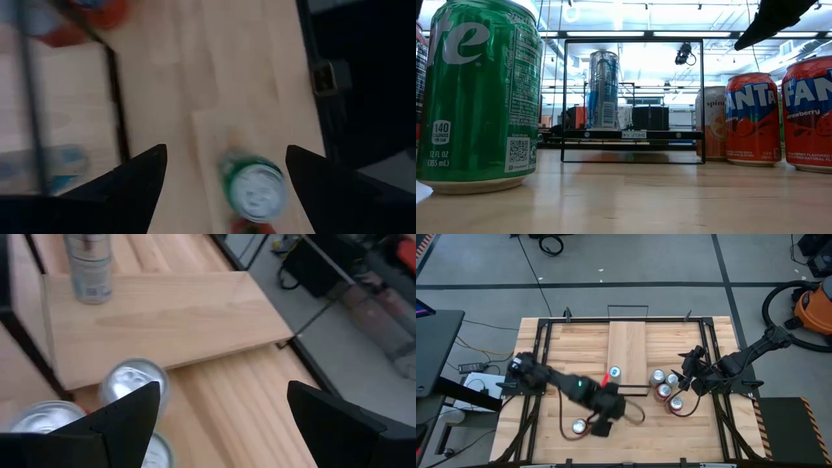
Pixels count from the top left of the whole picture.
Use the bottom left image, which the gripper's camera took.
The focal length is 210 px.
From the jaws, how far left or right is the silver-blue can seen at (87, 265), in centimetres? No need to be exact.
Left by 16 centimetres
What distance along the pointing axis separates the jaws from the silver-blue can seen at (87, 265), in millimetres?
187 millimetres
